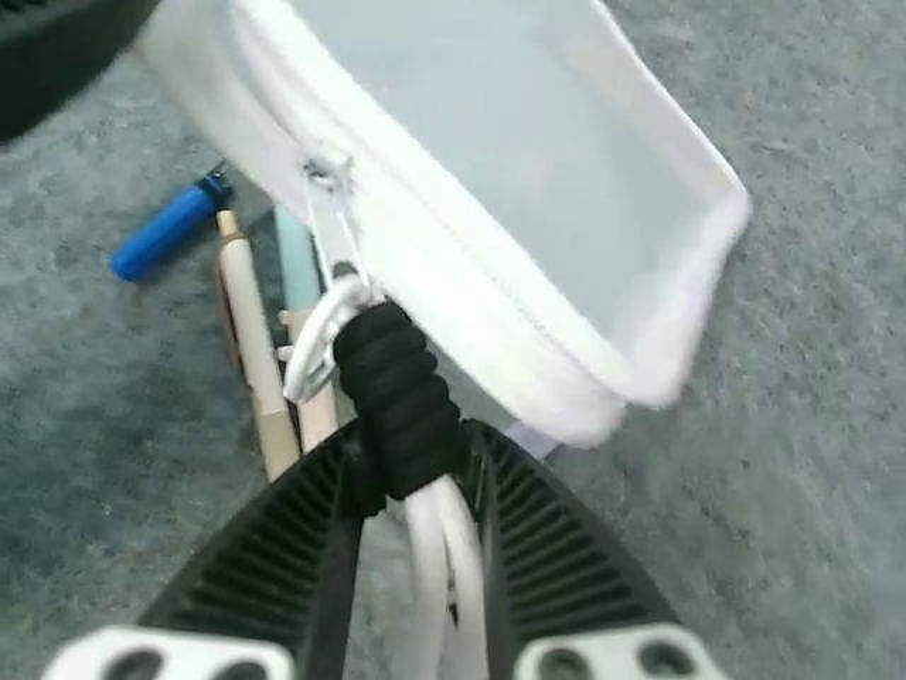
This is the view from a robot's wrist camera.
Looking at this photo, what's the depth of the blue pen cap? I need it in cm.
22.9 cm
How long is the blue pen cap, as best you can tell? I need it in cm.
5.0 cm
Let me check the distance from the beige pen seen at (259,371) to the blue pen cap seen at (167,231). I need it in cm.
6.3 cm
